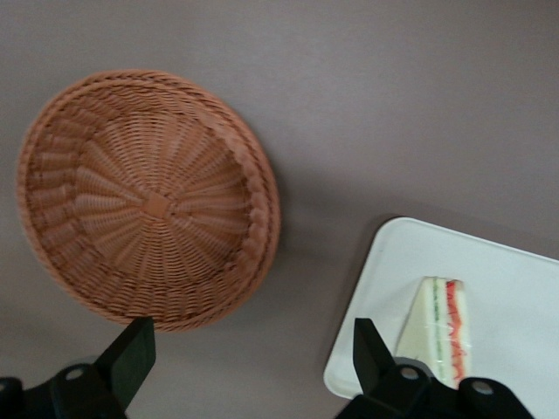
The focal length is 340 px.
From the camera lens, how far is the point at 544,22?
1.137ft

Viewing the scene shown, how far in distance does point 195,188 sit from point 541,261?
0.425m

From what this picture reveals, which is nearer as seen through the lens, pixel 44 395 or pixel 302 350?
pixel 44 395

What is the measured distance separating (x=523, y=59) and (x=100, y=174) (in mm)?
486

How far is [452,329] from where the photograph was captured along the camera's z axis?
1.246 ft

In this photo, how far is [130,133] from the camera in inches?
15.18

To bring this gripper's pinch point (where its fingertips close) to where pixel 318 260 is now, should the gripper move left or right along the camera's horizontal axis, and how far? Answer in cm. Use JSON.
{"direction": "right", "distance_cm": 5.8}

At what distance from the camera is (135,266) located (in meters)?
0.427

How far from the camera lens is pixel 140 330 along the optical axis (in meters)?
0.133

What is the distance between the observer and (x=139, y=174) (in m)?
0.395

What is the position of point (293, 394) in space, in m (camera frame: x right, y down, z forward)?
(0.016, 0.258, 0.480)

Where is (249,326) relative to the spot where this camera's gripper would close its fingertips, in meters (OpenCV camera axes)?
(-0.032, 0.100, 0.292)

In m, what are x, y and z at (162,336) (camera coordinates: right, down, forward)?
(-0.166, 0.170, 0.467)

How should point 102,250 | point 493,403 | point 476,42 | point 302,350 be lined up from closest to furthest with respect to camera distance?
point 493,403, point 476,42, point 102,250, point 302,350

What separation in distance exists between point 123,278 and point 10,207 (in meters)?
0.172

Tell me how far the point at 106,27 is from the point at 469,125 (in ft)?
1.368

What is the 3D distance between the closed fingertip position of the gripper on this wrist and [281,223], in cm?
25.5

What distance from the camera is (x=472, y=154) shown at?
0.383 m

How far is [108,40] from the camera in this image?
0.374 m

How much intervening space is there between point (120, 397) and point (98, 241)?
1.156ft

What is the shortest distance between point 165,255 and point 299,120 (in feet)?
0.752

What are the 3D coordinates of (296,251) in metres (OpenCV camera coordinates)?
(0.018, 0.047, 0.424)

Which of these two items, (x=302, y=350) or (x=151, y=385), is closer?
(x=302, y=350)

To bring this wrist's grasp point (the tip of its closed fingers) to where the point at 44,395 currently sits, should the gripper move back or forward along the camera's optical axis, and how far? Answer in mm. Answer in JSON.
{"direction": "back", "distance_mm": 64}

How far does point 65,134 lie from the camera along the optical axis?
37.0 cm

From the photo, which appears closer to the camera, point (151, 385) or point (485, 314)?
point (485, 314)

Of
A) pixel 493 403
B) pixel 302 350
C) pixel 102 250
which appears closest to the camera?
pixel 493 403
